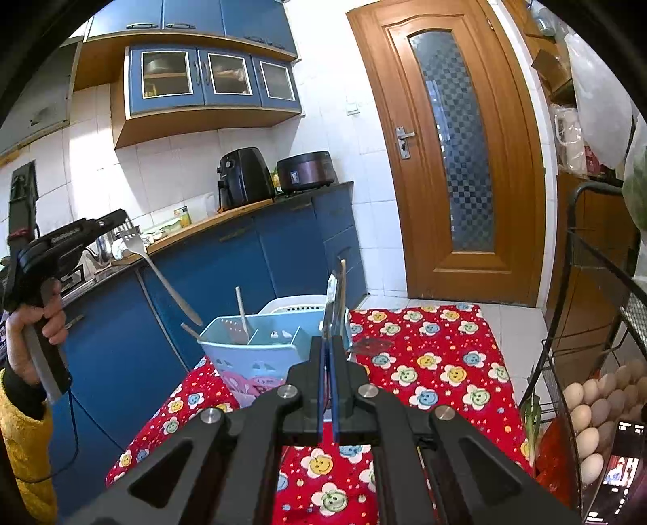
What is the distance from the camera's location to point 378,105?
110.0 centimetres

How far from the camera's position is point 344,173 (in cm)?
144.1

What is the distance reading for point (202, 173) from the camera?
1180mm

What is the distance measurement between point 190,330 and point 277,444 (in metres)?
0.269

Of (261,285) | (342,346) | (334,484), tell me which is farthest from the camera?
(261,285)

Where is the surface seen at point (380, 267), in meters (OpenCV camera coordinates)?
(0.374, -0.087, 1.619)

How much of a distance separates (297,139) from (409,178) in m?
0.808

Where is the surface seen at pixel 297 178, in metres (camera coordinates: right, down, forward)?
(-0.148, -0.556, 1.261)

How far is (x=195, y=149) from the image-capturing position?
3.659 ft

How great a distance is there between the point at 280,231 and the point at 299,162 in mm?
476

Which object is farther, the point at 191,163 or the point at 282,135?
the point at 282,135

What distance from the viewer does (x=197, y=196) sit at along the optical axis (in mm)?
1170

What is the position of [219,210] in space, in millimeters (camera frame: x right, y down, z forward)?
(-513, -343, 1103)

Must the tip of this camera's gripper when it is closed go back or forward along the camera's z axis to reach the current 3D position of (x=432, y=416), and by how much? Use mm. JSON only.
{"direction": "back", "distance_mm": 64}

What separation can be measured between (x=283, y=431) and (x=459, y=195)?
4.531ft

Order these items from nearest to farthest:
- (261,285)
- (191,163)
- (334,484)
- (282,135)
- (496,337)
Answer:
(334,484)
(261,285)
(496,337)
(191,163)
(282,135)

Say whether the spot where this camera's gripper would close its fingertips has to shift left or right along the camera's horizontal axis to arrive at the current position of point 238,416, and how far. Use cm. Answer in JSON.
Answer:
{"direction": "left", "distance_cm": 2.9}

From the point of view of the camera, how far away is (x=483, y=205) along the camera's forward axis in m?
1.076

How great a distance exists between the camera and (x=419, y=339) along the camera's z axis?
40.4 cm

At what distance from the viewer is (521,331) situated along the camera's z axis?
3.216 ft

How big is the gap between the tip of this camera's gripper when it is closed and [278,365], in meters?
0.150

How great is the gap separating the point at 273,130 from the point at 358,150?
2.252 feet

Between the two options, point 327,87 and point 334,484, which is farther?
point 327,87

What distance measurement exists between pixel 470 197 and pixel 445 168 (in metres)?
0.202

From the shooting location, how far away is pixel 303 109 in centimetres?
134.6

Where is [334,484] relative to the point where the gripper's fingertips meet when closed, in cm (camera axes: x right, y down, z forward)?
(1.0, 18.9, 7.7)

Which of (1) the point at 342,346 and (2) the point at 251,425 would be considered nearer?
(2) the point at 251,425
